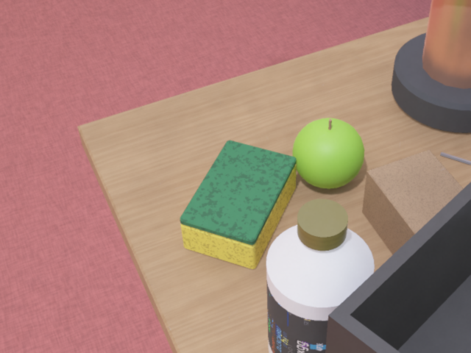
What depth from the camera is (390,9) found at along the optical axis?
2150 millimetres

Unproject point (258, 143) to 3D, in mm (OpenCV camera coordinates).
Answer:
(21, -31, 706)

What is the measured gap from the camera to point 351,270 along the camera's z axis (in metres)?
0.462

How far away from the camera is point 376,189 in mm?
599

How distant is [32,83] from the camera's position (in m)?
1.989

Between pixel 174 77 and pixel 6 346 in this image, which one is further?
pixel 174 77

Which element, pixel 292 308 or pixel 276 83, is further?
pixel 276 83

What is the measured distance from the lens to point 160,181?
2.223 ft

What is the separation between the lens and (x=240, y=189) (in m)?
0.616

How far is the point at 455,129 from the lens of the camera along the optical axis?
2.283 feet

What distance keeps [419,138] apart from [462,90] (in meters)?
0.058

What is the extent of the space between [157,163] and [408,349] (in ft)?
0.914

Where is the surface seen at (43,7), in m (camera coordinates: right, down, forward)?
(-0.562, -0.494, 2.232)

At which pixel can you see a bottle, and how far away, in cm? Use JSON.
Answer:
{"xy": [312, 276], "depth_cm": 45.8}

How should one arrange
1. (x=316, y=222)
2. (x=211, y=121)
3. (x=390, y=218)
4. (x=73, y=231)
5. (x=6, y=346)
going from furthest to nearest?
(x=73, y=231)
(x=6, y=346)
(x=211, y=121)
(x=390, y=218)
(x=316, y=222)

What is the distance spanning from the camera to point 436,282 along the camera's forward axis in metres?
0.531

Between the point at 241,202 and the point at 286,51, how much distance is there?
1481 millimetres

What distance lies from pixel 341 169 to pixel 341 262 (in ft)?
0.589
